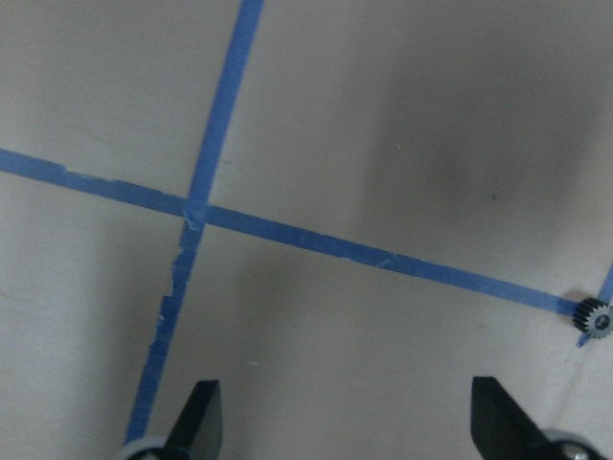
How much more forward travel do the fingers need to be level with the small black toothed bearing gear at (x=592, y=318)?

11 centimetres.

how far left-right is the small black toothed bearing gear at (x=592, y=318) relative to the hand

16 centimetres right or so.

